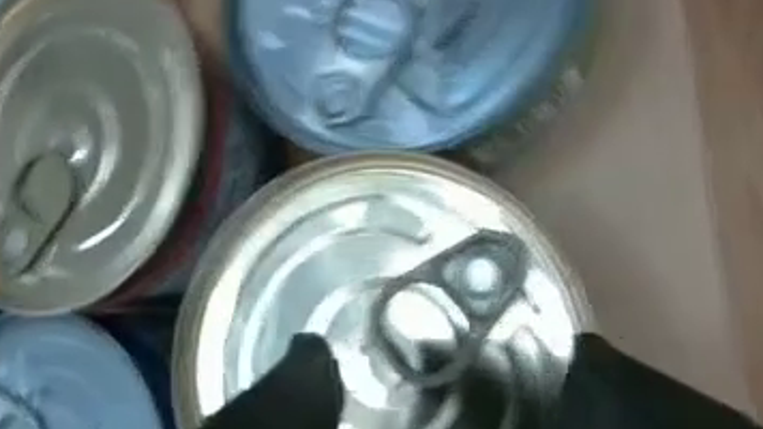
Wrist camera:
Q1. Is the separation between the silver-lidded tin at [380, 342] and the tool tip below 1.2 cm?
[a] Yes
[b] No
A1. [b]

